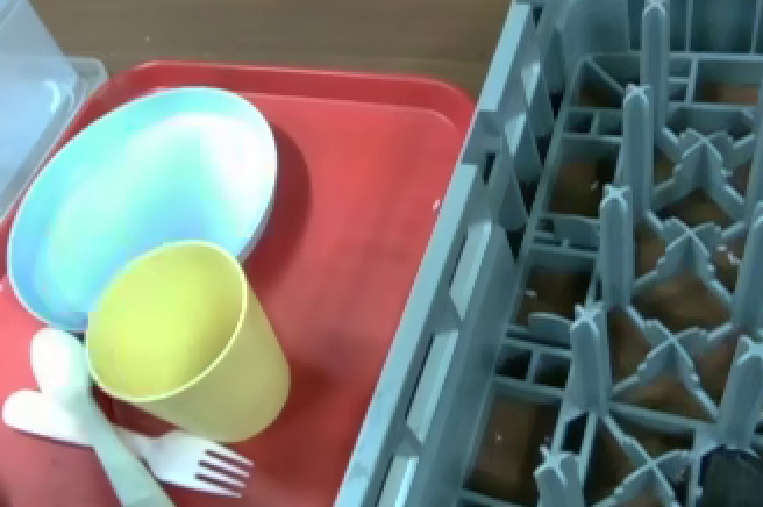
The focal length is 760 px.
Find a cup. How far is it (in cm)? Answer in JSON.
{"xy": [180, 338], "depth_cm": 35.3}
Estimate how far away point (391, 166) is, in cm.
44.2
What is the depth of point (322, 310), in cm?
39.8
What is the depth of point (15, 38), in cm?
51.1
